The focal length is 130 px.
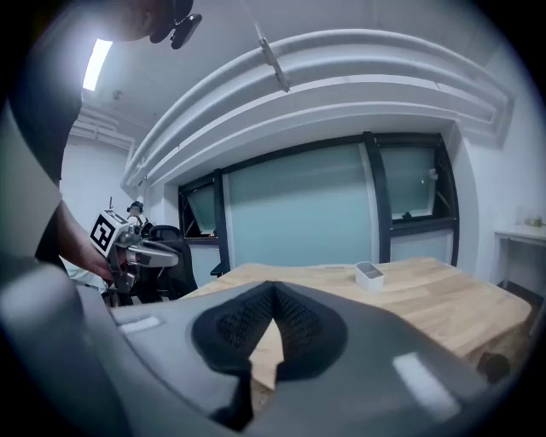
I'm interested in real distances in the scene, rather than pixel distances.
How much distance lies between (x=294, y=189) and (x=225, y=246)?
3.496 ft

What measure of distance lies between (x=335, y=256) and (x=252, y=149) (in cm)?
135.5

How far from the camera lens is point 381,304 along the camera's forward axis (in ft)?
1.118

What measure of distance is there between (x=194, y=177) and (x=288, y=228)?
5.035 ft

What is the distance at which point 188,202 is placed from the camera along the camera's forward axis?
1945 millimetres

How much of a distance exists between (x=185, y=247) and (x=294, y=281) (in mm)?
655

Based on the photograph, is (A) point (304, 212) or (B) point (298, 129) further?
(A) point (304, 212)

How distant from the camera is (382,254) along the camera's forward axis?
920 millimetres

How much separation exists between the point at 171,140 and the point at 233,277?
1.493m

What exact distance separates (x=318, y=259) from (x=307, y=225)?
36.4cm

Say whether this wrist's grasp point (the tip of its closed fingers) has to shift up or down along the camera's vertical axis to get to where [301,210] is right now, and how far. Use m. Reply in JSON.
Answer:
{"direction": "up", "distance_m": 0.128}

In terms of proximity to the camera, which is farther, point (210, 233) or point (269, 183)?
point (210, 233)

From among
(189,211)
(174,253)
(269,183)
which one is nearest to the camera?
(174,253)

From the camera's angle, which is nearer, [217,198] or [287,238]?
[287,238]

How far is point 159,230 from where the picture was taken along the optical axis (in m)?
0.697

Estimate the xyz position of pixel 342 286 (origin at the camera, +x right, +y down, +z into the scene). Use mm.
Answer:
(332, 331, 536)

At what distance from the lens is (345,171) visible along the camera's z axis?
1116 millimetres

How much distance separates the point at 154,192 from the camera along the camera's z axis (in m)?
1.745

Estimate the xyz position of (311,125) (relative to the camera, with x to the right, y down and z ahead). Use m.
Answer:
(0.316, -0.765, 0.915)

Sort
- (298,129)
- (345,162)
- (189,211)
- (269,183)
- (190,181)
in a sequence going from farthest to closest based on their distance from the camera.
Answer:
1. (189,211)
2. (190,181)
3. (269,183)
4. (345,162)
5. (298,129)

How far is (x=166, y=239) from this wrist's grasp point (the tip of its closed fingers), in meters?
0.937

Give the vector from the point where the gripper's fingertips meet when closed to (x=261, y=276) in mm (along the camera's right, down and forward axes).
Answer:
(-71, 318, 669)

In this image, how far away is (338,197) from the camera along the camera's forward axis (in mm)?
1149

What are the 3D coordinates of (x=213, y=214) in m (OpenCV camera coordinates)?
(-0.900, -0.047, 1.827)

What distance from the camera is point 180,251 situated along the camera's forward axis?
2.103ft

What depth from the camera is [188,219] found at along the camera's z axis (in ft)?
6.409

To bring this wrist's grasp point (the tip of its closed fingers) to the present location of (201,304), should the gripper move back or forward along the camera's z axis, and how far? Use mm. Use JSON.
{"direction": "back", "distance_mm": 46}
